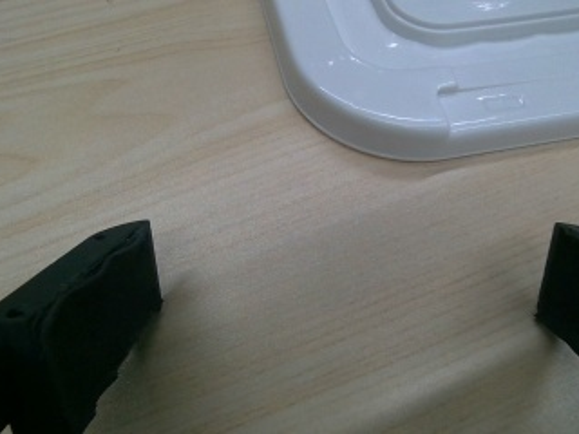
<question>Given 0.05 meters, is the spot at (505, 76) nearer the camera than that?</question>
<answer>No</answer>
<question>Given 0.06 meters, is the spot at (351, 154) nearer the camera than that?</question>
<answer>No</answer>
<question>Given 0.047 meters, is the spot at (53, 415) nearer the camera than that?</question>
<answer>No</answer>
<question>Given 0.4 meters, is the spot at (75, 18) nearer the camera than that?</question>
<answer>Yes</answer>
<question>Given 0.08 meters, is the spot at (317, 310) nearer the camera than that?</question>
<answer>No</answer>
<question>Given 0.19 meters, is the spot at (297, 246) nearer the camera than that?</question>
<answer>Yes</answer>
